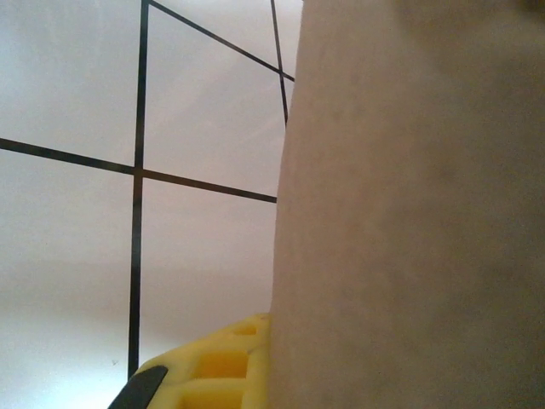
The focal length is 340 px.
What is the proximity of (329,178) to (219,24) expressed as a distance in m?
0.194

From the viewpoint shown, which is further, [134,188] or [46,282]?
[134,188]

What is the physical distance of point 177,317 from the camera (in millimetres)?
140

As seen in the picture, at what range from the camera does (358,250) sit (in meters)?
0.051

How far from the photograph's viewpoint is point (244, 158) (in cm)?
19.3

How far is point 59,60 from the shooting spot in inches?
5.41

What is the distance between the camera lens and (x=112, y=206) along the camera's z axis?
0.135 meters

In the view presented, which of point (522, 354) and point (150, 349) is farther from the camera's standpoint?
point (150, 349)

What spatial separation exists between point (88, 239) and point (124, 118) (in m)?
0.057

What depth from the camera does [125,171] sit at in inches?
5.64

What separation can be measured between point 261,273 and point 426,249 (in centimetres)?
14.0

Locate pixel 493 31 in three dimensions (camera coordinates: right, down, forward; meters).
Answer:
(0.026, -0.021, 0.040)

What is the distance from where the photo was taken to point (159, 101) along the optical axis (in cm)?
16.5

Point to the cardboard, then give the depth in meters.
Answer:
(409, 214), 0.045 meters

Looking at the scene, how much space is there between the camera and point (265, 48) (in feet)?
0.783

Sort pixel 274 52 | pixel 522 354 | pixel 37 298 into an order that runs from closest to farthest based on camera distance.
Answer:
pixel 522 354
pixel 37 298
pixel 274 52

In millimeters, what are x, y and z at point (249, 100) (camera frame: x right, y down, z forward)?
(-13, -66, 211)

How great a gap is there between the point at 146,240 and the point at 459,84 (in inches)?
5.04
